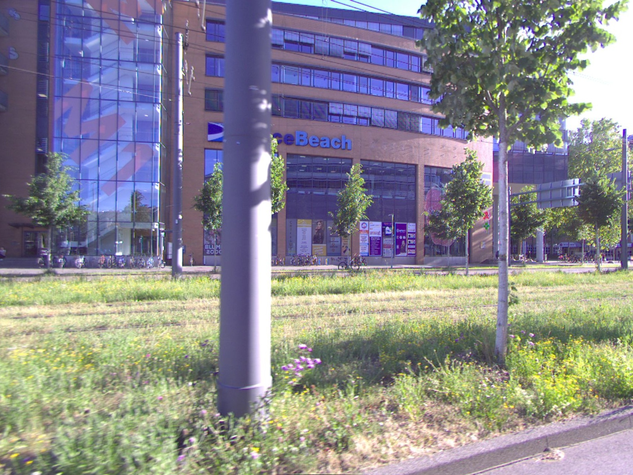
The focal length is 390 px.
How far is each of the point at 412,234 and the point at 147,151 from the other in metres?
26.9

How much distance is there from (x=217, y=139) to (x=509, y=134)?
341 cm

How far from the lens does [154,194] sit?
116 ft

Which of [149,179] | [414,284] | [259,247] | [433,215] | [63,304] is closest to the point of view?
[259,247]

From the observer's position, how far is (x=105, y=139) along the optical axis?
33137 mm

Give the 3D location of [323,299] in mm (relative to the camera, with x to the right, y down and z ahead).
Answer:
(217, 1788, 11734)

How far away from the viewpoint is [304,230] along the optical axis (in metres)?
38.3

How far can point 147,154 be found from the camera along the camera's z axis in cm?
3197

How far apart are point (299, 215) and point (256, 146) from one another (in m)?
35.4

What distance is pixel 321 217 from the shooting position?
38778 mm

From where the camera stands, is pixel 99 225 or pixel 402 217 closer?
pixel 99 225

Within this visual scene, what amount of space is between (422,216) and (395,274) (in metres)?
28.7

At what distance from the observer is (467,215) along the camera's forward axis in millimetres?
19748

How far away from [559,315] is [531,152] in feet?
14.7

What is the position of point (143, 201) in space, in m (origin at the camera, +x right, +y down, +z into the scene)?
(-15.50, -3.07, 35.22)

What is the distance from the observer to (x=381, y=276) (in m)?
17.3

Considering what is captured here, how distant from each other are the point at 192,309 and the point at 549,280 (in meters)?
16.7

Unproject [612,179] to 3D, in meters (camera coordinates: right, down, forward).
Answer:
(23.10, -4.37, 30.10)

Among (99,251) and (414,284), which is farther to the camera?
(99,251)

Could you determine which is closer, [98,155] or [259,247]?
[259,247]

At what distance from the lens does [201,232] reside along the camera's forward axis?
35.9 metres

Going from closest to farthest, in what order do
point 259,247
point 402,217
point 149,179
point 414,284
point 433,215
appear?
point 259,247
point 414,284
point 149,179
point 433,215
point 402,217

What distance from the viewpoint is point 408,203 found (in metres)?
41.9
